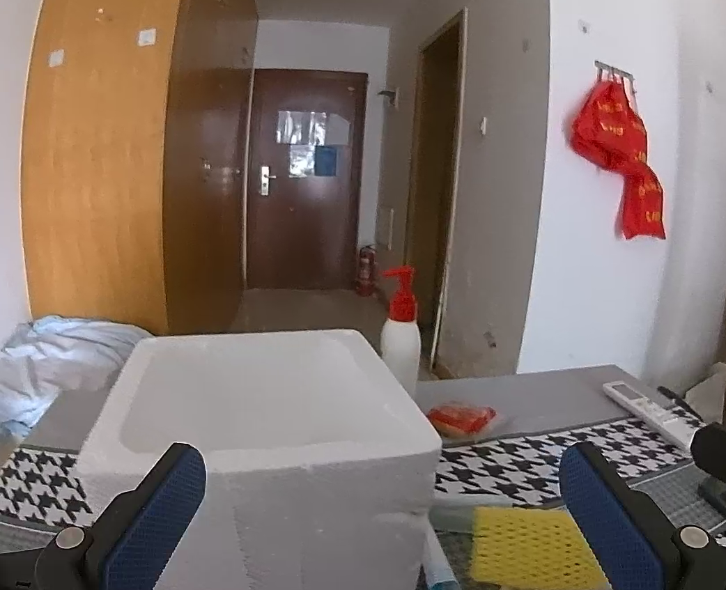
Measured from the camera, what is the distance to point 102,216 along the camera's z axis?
1.240 meters

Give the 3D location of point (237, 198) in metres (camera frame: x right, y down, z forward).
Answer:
(-0.985, -0.763, 3.209)

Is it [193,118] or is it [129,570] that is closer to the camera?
[129,570]

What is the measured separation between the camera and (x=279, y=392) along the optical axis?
33.5cm

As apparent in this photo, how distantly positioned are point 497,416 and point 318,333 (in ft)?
0.971

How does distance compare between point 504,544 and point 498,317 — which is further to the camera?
point 498,317

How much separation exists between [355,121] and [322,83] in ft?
1.568

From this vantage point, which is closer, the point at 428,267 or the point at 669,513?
the point at 669,513

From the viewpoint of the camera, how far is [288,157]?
12.042 ft

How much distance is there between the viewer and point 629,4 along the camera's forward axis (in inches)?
47.27

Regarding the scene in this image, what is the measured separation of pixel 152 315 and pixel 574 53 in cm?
176.8

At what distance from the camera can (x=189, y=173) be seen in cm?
160.1

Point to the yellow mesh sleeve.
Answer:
(531, 547)

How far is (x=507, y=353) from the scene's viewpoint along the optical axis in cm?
160.8

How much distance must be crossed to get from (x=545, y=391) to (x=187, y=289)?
1477mm

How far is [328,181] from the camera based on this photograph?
3788mm

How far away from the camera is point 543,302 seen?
4.832ft

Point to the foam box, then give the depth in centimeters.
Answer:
(266, 491), 17.4 centimeters

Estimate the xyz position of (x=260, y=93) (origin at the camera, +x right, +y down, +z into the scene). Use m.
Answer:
(-0.921, -1.807, 3.472)
